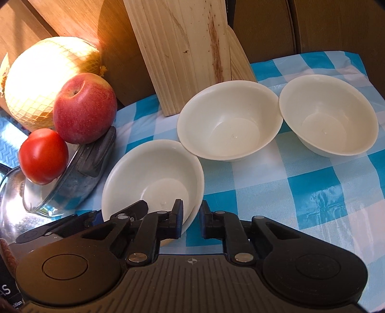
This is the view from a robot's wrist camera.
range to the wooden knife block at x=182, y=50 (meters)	0.188
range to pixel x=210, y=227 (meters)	0.095
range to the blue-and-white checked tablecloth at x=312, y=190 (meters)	0.146
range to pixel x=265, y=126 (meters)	0.179
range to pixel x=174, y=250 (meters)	0.172
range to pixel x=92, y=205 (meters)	0.256
